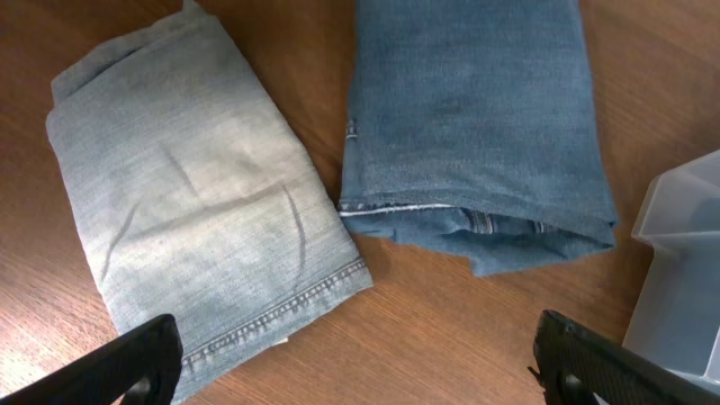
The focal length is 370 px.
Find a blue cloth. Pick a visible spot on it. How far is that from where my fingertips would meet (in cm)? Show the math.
Where the fingertips would meet: at (357, 332), depth ≈ 9.5 cm
Blue cloth: at (476, 183), depth ≈ 24.0 cm
Forward = object depth - fingertip depth = 24.0 - 9.5 = 14.5 cm
Right of the fingertips ≈ 7.6 cm
Down from the fingertips ≈ -4.7 cm
Distance = sqrt(forward^2 + right^2 + down^2) = sqrt(14.5^2 + 7.6^2 + (-4.7)^2) = 17.0 cm
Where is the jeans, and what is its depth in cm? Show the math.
Pixel: (218, 246)
Opposite edges: (107, 42), (266, 347)
Span in the image = sqrt((266 - 107)^2 + (347 - 42)^2) = 344 px
Physical span ≈ 23.9 cm
Depth = focal length * physical span / span in the image = 370 * 23.9 / 344 = 25.7 cm
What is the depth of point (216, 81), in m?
0.27
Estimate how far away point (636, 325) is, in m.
0.28
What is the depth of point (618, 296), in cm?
29.3
